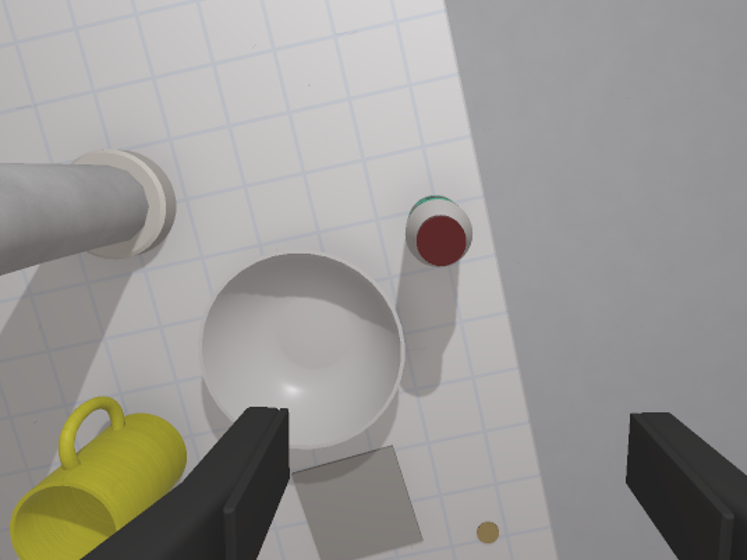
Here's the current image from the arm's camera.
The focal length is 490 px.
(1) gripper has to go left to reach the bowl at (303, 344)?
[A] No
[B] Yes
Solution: B
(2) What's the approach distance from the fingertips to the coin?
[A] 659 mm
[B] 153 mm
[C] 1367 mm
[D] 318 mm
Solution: D
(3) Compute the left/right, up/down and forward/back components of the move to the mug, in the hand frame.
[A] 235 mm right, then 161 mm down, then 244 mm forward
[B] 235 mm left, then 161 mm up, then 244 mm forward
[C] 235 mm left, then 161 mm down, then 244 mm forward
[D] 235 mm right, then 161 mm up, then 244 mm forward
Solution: C
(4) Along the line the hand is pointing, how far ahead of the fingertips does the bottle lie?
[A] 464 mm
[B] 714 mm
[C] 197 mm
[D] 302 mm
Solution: C
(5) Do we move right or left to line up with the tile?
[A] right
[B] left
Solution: B
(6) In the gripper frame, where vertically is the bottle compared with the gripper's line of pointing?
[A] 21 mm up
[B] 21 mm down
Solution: A
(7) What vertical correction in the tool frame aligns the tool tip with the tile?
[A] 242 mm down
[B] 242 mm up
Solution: A
